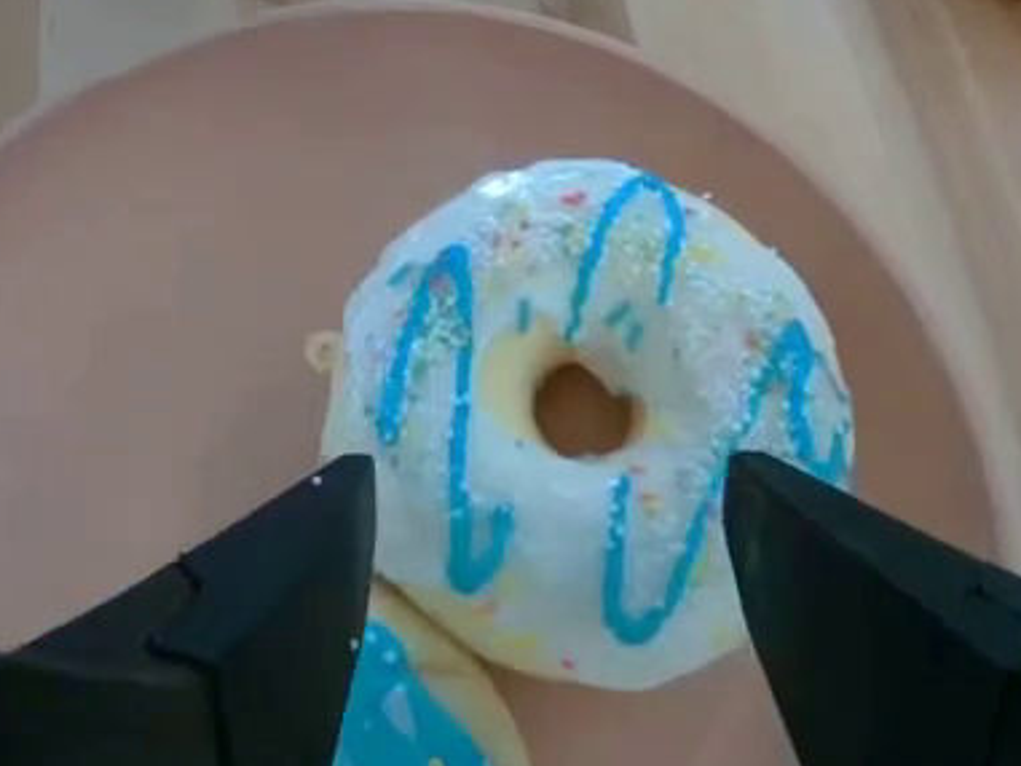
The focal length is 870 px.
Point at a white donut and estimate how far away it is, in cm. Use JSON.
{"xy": [582, 269], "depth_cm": 12.7}
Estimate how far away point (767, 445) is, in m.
0.120
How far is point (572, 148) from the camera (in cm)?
15.5
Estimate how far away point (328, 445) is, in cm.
12.7
